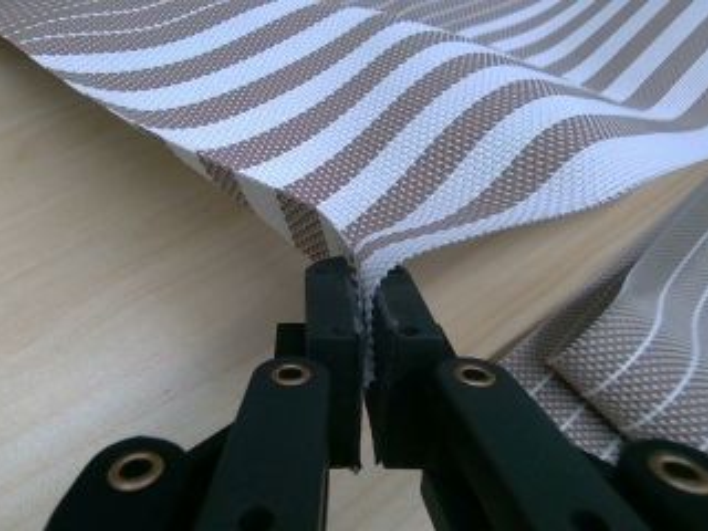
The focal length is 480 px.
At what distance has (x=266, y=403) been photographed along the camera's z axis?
6.5 centimetres

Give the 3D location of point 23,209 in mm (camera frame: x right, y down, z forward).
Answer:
(-125, -21, 170)

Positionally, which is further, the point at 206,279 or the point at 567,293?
the point at 567,293

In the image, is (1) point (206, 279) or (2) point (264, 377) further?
(1) point (206, 279)

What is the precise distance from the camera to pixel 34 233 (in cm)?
16.5

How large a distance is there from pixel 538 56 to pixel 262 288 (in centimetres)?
22.0

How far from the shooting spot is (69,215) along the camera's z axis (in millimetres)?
172

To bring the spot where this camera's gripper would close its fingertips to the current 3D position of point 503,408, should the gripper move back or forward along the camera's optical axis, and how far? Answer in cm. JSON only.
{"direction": "back", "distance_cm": 4.7}

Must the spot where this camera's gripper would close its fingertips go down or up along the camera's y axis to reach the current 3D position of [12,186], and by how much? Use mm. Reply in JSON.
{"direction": "up", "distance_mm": 38}

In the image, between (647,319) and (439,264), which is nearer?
(647,319)

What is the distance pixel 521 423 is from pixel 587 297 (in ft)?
0.480

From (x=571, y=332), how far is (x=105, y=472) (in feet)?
0.515

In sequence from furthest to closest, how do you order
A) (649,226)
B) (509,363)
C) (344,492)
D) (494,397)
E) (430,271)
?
(649,226), (430,271), (509,363), (344,492), (494,397)

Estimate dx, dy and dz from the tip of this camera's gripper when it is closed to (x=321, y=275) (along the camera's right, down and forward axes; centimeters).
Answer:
(-0.6, -0.5, -0.9)

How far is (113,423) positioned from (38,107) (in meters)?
0.150

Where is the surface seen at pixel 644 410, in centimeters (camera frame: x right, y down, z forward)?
(8.0, 4.0, 14.0)

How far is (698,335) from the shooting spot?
0.171 metres

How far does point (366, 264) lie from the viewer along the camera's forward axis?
0.107m

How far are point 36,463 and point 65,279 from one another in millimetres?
61

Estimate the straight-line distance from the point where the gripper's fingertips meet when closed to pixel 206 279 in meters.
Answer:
0.075

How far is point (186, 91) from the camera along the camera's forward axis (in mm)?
194

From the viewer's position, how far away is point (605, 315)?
0.153m

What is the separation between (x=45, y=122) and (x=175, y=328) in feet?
0.387

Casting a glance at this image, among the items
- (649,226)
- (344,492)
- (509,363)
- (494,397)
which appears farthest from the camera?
(649,226)

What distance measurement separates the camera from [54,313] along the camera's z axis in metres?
0.151

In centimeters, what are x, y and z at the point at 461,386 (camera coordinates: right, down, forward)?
(1.5, 1.7, 7.1)

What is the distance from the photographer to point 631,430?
0.466 ft
